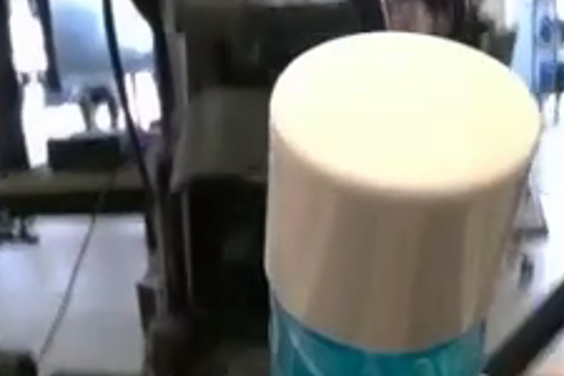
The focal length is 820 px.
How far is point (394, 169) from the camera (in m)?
0.060
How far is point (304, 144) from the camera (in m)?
0.062
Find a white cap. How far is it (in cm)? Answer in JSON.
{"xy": [404, 116], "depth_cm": 6.3}
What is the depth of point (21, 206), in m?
1.094
